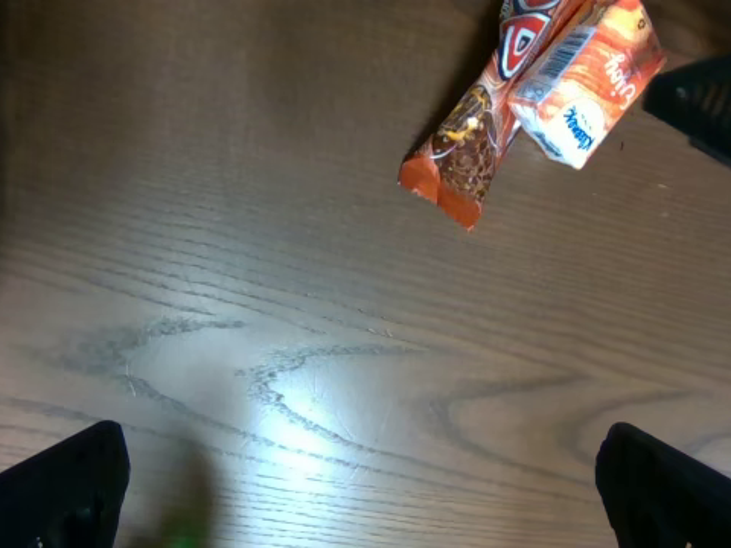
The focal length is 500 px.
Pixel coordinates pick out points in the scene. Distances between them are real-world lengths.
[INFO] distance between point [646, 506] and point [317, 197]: 22.0 centimetres
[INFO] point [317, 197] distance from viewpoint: 27.2 centimetres
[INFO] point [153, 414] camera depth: 28.8 centimetres
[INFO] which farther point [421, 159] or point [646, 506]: Point [421, 159]
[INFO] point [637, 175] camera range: 30.0 centimetres
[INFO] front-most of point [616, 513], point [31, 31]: Point [616, 513]
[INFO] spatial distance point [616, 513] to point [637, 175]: 26.3 centimetres
